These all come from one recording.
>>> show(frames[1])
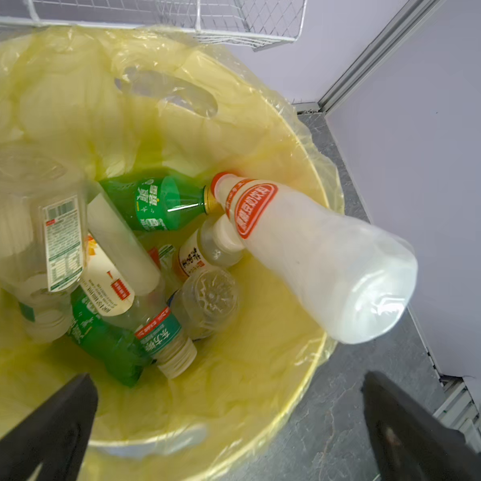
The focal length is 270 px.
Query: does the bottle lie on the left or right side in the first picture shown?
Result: left
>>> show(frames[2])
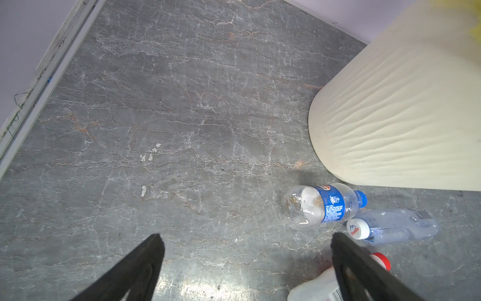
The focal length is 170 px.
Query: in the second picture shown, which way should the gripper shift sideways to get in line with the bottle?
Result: right
